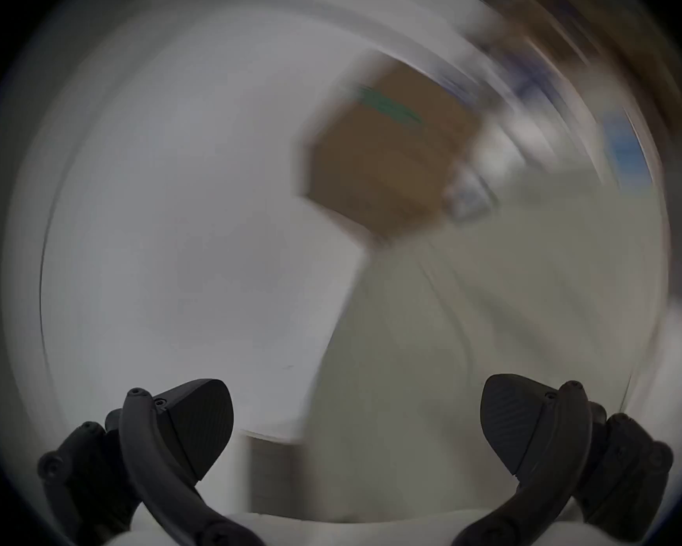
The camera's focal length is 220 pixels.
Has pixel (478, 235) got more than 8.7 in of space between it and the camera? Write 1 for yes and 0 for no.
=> 1
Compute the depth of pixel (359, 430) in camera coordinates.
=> Approx. 22.4 in.
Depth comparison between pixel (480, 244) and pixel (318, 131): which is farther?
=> Pixel (318, 131).
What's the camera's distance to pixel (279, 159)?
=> Approx. 44.4 in.
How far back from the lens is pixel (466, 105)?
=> Approx. 25.5 in.
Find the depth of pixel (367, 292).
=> Approx. 36.1 in.
